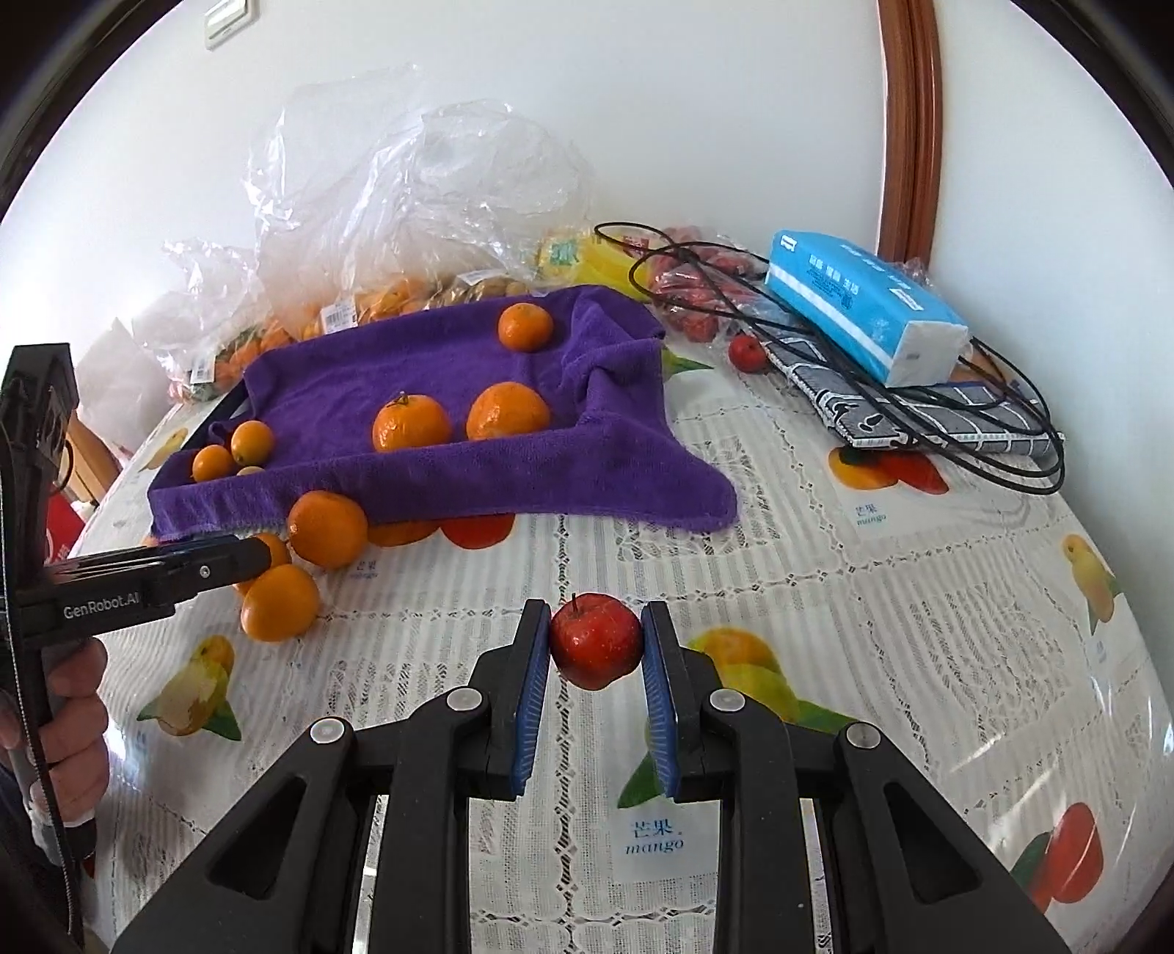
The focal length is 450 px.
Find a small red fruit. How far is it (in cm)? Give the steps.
Position in the image: (596, 641)
Edges: (572, 599), (618, 678)
Size in the image = sqrt((618 - 572)^2 + (678 - 599)^2) = 91 px
True size ≈ 2.2 cm
Depth = focal length * true size / size in the image = 450 * 2.2 / 91 = 10.9 cm
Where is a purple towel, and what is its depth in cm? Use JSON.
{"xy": [609, 455], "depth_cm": 19.4}
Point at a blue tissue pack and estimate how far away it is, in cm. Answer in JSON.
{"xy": [890, 323], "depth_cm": 22.3}
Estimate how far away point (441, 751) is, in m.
0.063
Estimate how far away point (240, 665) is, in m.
0.155
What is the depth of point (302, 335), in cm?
40.9
